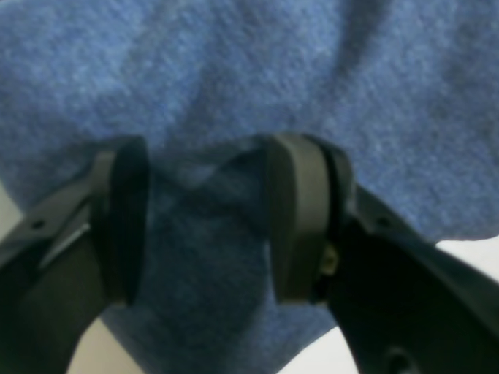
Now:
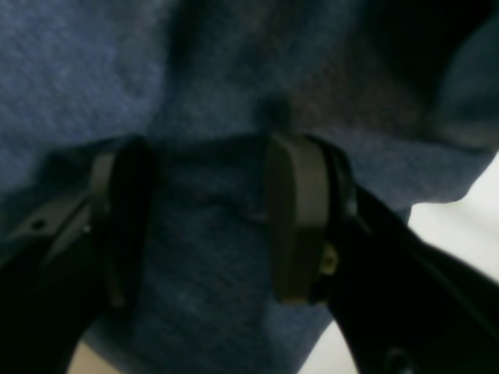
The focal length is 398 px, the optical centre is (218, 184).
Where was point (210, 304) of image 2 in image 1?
moved
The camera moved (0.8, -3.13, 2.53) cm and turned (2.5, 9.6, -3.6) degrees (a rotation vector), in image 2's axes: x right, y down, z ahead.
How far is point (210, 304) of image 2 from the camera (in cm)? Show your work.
Match in image 1: it moved, so can't triangulate
Depth: about 11.6 cm
